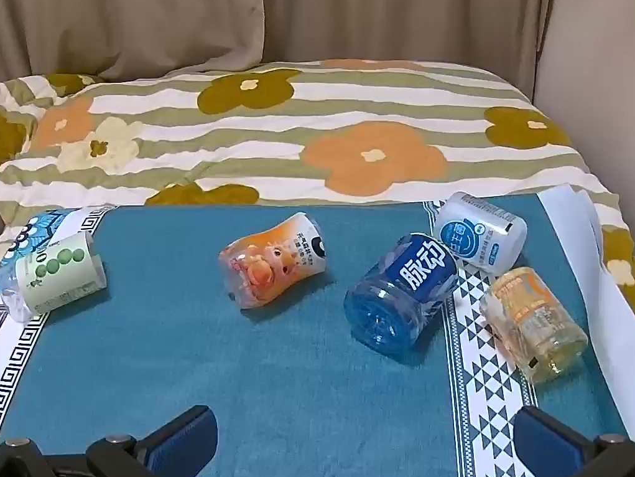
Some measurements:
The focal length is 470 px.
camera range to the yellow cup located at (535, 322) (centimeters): 33.3
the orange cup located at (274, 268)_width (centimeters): 5.4
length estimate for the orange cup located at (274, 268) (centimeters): 9.0
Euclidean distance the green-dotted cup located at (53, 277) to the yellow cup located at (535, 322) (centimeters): 42.4
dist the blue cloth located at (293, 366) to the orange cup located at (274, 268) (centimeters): 8.2
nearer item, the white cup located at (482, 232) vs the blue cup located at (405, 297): blue cup
